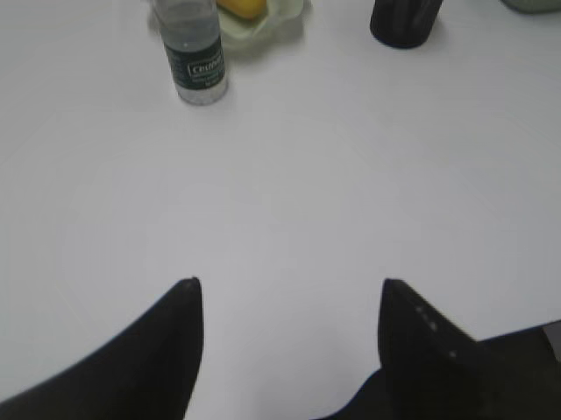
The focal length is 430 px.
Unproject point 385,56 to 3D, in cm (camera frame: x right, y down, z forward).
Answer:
(13.0, -17.2, 53.8)

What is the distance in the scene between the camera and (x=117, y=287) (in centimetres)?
38.2

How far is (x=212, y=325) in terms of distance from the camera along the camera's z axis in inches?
14.46

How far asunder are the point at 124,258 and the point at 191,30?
0.22m

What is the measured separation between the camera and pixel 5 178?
435mm

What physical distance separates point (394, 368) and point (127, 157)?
402 mm

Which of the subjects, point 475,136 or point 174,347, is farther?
point 475,136

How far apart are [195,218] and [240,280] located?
78mm

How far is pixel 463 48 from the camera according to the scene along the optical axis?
1.804 feet

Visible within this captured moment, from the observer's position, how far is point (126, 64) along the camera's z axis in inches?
20.39

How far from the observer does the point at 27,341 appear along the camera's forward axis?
0.36 m

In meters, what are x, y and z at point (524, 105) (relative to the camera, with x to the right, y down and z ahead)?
(0.283, -0.103, 0.505)

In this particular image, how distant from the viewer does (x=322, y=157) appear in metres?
0.46

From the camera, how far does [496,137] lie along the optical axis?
1.574 feet

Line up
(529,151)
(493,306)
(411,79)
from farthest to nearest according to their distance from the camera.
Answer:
(411,79)
(529,151)
(493,306)

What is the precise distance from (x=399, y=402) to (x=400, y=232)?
327 millimetres

